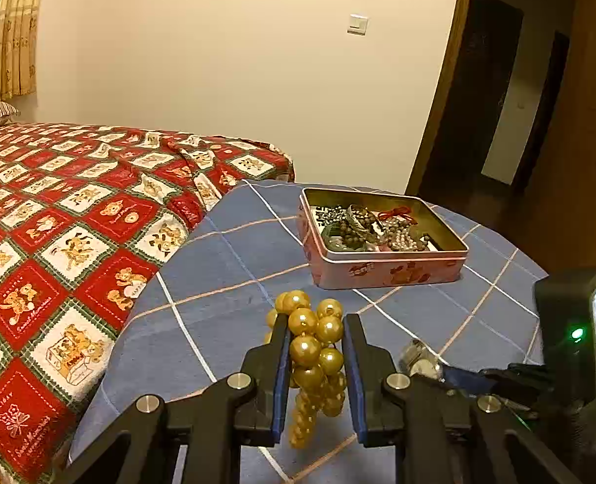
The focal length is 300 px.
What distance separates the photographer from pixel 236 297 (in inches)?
11.29

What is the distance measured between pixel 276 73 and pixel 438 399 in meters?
1.58

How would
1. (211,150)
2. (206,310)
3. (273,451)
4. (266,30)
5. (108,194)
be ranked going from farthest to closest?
(266,30) > (211,150) > (108,194) > (206,310) > (273,451)

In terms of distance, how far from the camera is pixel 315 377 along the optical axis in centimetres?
10.8

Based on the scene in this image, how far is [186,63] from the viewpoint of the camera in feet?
4.62

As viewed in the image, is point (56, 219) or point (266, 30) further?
point (266, 30)

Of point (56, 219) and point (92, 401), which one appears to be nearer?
point (92, 401)

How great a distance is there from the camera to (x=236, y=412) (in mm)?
71

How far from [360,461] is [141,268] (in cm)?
29.1

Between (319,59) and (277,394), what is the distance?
1531 millimetres

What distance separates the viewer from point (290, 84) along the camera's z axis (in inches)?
54.43

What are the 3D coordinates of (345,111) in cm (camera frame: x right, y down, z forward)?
(23.1, -65.1, 139.9)

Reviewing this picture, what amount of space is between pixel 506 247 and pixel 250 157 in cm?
53.8

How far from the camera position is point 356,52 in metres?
1.23

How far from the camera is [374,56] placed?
1.22 meters

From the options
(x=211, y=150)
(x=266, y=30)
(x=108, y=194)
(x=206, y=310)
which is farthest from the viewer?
(x=266, y=30)

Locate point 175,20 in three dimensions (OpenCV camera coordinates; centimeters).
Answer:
(-71.9, -125.2, 127.4)

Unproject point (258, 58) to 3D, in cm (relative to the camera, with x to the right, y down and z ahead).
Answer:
(-21.5, -93.7, 133.8)

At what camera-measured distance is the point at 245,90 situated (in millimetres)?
1438

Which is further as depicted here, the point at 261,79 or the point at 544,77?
the point at 544,77

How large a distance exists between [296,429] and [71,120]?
2.62 m

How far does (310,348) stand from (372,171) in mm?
1534

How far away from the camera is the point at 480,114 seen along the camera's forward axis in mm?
2488
